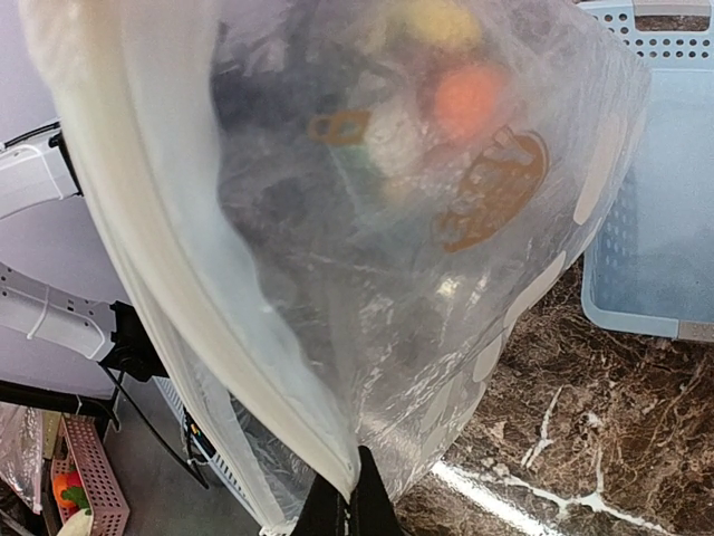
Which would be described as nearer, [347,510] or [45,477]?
[347,510]

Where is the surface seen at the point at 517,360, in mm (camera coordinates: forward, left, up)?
(288, -141, -75)

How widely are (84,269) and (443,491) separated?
649 mm

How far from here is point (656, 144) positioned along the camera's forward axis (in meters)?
0.255

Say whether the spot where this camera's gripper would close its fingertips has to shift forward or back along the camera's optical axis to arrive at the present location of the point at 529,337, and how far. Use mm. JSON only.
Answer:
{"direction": "forward", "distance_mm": 194}

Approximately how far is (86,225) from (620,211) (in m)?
0.735

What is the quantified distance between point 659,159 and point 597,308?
0.611 ft

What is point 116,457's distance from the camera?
23.72 inches

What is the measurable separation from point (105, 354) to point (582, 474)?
1.680 ft

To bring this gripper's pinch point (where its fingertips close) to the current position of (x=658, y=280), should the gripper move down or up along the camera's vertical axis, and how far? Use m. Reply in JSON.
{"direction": "up", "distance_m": 0.042}

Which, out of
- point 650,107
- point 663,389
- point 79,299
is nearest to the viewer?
point 663,389

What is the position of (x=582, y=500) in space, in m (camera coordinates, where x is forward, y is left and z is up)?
(0.218, -0.183, -0.179)

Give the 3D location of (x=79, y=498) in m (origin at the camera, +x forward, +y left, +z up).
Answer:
(0.469, 0.465, -0.400)

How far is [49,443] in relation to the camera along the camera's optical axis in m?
0.615

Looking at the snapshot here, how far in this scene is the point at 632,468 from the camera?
205 millimetres

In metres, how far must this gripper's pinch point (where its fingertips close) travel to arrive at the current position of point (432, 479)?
0.250

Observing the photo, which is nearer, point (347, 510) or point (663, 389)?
point (347, 510)

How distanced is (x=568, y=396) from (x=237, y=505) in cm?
39.4

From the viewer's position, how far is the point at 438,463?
296 millimetres

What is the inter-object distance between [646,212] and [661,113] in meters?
0.110

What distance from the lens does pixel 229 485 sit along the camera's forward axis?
417 millimetres

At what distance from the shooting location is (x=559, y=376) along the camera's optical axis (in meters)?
0.263

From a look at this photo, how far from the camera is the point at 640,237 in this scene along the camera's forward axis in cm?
25.0

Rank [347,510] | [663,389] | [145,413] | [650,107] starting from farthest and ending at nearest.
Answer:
1. [145,413]
2. [650,107]
3. [663,389]
4. [347,510]

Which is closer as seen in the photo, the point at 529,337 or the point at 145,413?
the point at 529,337

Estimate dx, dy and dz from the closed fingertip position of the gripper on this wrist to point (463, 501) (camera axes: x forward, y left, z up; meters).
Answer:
(0.178, -0.099, -0.144)

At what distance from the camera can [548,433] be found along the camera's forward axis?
25.4 centimetres
